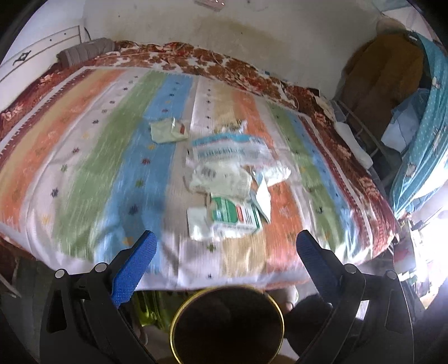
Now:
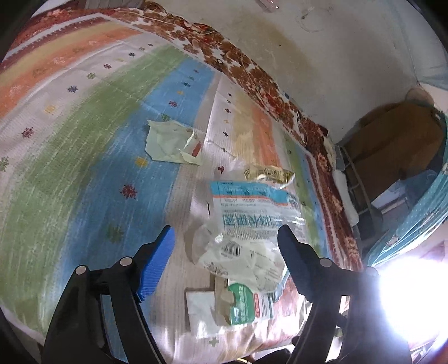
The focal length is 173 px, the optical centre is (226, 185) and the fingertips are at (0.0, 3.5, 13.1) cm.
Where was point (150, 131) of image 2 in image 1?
[152, 128]
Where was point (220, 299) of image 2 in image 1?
[209, 209]
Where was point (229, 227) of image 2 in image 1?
[201, 158]
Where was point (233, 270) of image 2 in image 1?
[213, 187]
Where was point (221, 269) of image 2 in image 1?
[205, 188]
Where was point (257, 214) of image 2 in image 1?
[220, 149]
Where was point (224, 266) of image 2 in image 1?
[207, 185]
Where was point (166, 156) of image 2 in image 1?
[165, 139]
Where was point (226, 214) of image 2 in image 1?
[200, 153]
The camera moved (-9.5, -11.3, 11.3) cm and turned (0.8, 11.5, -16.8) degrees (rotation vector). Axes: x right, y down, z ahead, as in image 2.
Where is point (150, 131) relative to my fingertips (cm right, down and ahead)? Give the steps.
Same point in image 1: (152, 128)
Lens distortion: too large to triangulate
Estimated depth ≈ 22.8 cm
Right of the camera ≈ -11.2 cm
Down from the camera ≈ -8.0 cm
From the fingertips = (right, down, depth) - fingertips = (-11.2, -8.0, 22.8) - (0.0, 3.5, 13.1) = (-11.2, -11.5, 9.7) cm
Between the fingers? no
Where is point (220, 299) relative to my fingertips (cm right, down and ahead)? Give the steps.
Same point in image 1: (209, 209)
Lens distortion: too large to triangulate
Estimated depth ≈ 17.6 cm
Right of the camera ≈ -0.8 cm
Down from the camera ≈ 13.8 cm
From the fingertips = (right, down, depth) - fingertips = (-0.8, 13.8, 17.6) - (0.0, 3.5, 13.1) = (-0.8, 10.3, 4.5) cm
Between the fingers? no
